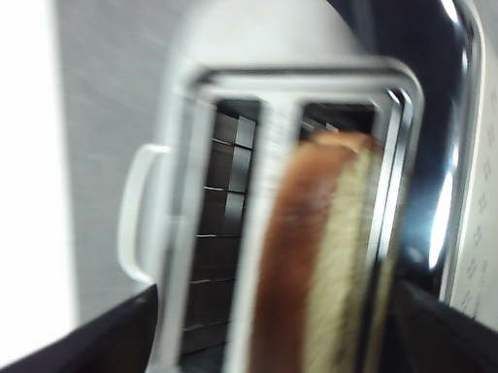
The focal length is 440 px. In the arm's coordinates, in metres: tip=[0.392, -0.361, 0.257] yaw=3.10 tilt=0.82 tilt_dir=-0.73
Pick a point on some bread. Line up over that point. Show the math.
Bread: at (312, 273)
Spot straight below the gripper: (286, 296)
Error right in the picture ~ 0.008 m
Error up in the picture ~ 0.007 m
Picture right, in the arm's axes = (cos(yaw), sin(yaw)) = (cos(3.10), sin(3.10)) = (-0.999, 0.042)
Picture up, in the arm's axes = (-sin(yaw), cos(yaw)) = (-0.042, -0.999)
Move = error right * picture right + error up * picture up = 0.008 * (-0.999, 0.042) + 0.007 * (-0.042, -0.999) = (-0.008, -0.007) m
Goal = tip + move = (0.392, -0.361) + (-0.008, -0.007) = (0.384, -0.368) m
Distance to move = sqrt((-0.008)**2 + (-0.007)**2) = 0.011 m
Already lined up (within 0.02 m)? 0.011 < 0.02, so yes
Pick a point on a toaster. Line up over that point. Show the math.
Toaster: at (382, 56)
Spot straight below the gripper: (286, 296)
Error right in the picture ~ 0.015 m
Error up in the picture ~ 0.088 m
Picture right, in the arm's axes = (cos(yaw), sin(yaw)) = (cos(3.10), sin(3.10)) = (-0.999, 0.042)
Picture up, in the arm's axes = (-sin(yaw), cos(yaw)) = (-0.042, -0.999)
Move = error right * picture right + error up * picture up = 0.015 * (-0.999, 0.042) + 0.088 * (-0.042, -0.999) = (-0.019, -0.087) m
Goal = tip + move = (0.392, -0.361) + (-0.019, -0.087) = (0.373, -0.448) m
Distance to move = sqrt((-0.019)**2 + (-0.087)**2) = 0.089 m
Already lined up (within 0.02 m)? 0.089 >= 0.02, so no
